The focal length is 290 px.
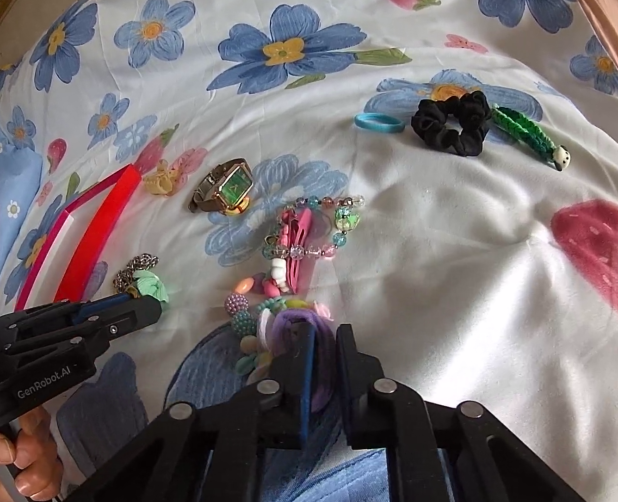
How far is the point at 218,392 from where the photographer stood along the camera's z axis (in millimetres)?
122

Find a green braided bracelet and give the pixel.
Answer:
[524,130]

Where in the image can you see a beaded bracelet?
(343,218)

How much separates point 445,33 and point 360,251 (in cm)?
47.8

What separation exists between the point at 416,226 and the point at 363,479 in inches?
5.22

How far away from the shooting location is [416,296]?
0.403ft

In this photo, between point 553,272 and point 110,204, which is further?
point 110,204

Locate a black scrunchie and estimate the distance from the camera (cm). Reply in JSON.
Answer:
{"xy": [452, 123], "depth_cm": 18.9}

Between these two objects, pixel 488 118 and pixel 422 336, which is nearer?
pixel 422 336

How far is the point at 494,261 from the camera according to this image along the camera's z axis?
0.380ft

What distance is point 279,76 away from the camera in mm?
381

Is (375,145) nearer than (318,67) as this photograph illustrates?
Yes

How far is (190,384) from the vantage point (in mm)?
126

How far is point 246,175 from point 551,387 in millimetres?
245

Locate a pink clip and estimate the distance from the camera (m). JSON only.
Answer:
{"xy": [294, 237], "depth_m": 0.167}

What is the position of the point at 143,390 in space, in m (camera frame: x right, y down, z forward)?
(-0.094, 0.077, 0.126)

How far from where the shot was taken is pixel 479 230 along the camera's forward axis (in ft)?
0.462

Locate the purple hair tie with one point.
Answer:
(322,375)

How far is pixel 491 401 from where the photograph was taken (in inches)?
3.43

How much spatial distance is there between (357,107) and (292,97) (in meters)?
0.093

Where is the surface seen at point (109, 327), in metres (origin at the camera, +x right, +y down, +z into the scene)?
(-0.114, 0.042, 0.129)

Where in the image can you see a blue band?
[378,123]

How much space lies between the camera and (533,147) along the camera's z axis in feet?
0.530
